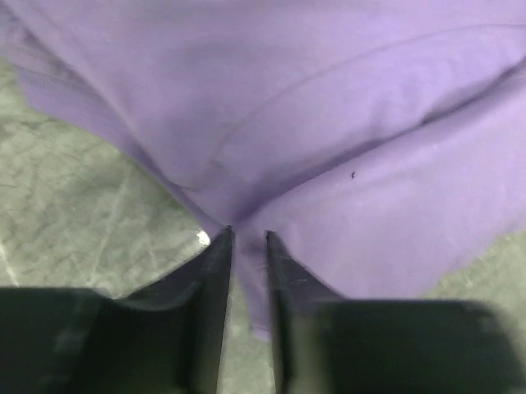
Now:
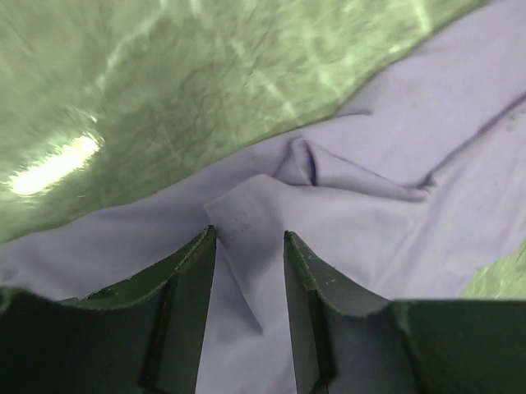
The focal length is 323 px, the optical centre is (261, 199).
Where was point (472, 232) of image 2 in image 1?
out of view
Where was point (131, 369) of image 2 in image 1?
on the gripper
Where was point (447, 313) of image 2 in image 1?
on the gripper
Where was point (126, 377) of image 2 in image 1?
on the gripper
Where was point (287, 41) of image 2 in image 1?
out of view
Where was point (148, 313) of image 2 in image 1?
on the gripper
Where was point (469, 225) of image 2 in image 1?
out of view
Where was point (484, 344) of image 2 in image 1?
on the gripper
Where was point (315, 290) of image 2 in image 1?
on the gripper
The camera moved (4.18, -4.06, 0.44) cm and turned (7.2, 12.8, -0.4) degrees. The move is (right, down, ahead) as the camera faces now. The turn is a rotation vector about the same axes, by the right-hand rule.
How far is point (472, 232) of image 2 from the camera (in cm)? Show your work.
Same point in image 1: out of view, so can't triangulate
Depth by eye ~ 28.5 cm
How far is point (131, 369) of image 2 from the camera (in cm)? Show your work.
Same point in image 1: it moves with the camera, so can't triangulate
Depth by eye ~ 6.2 cm
